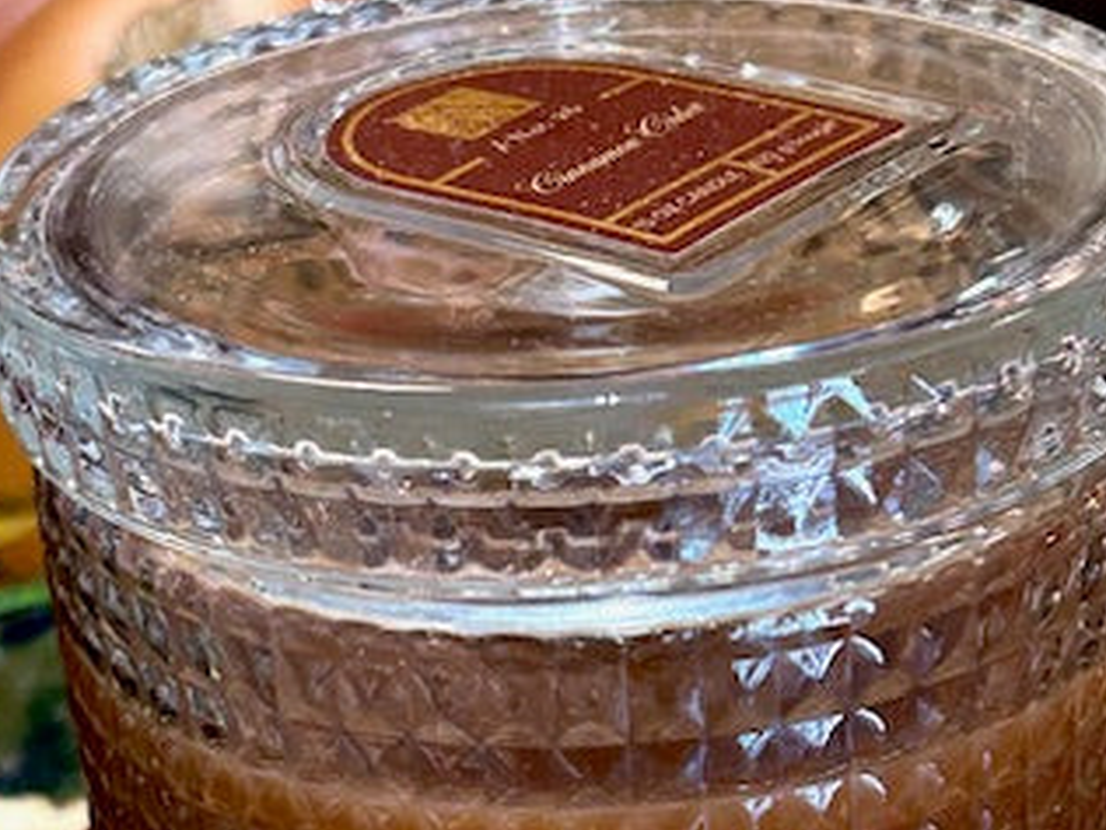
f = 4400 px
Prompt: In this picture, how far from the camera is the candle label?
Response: 33.6 centimetres.

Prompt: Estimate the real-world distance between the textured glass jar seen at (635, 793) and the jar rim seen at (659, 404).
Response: 3.0 centimetres.

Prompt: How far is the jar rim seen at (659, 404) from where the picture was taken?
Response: 29.8 centimetres.

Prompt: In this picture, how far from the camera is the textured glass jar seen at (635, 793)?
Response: 31.2 centimetres.

